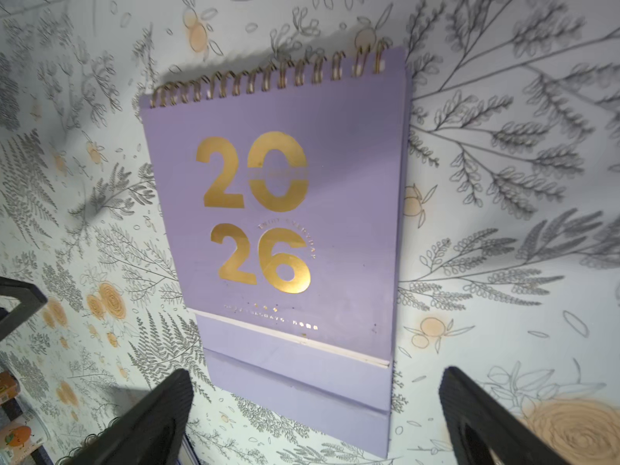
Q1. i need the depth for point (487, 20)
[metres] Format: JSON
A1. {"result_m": 0.094}

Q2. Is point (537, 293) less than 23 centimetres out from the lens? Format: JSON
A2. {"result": true}

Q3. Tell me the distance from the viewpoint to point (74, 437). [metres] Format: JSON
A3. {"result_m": 0.479}

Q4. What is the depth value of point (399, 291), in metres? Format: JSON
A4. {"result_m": 0.135}

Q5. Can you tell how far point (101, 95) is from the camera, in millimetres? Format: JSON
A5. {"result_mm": 191}

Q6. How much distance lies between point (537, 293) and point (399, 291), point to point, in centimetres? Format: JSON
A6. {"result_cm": 5.6}

